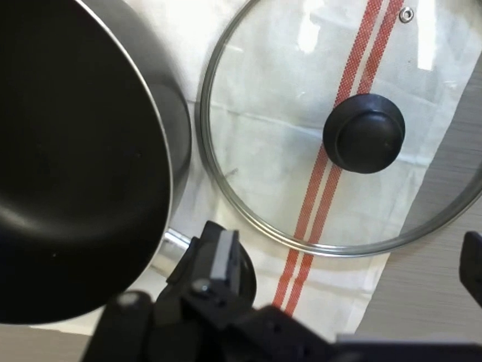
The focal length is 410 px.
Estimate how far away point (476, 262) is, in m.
0.149
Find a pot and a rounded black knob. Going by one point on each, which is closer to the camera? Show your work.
Pot: pixel (53, 132), depth ~ 33.9 cm
Rounded black knob: pixel (363, 130), depth ~ 27.6 cm
Depths: 27.6 < 33.9
Closer: rounded black knob
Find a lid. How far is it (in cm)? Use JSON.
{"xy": [361, 104], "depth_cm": 28.1}
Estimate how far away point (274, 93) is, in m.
0.323
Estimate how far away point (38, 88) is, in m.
0.324
